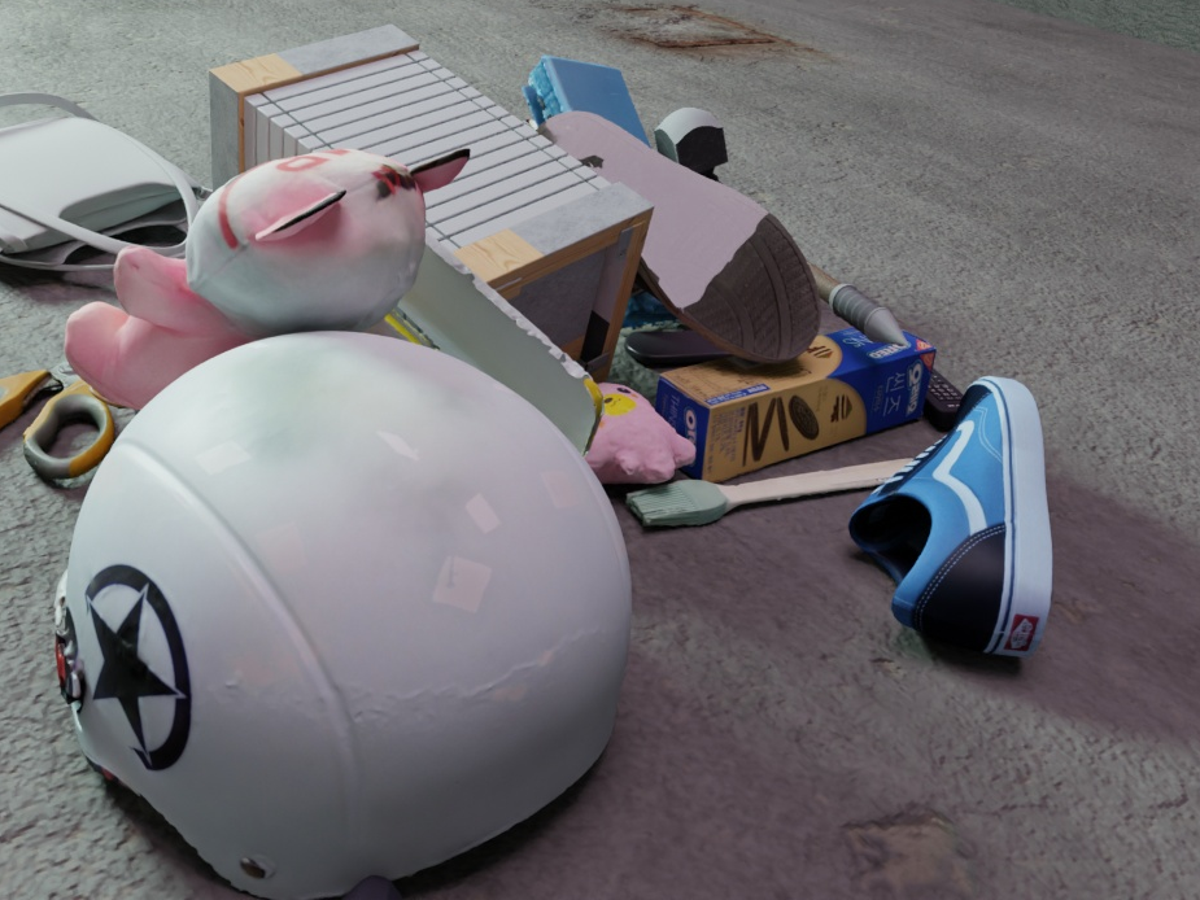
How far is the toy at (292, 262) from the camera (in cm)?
58.8
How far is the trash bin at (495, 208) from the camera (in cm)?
76.7
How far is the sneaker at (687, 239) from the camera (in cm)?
81.8
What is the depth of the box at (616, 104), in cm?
95.7
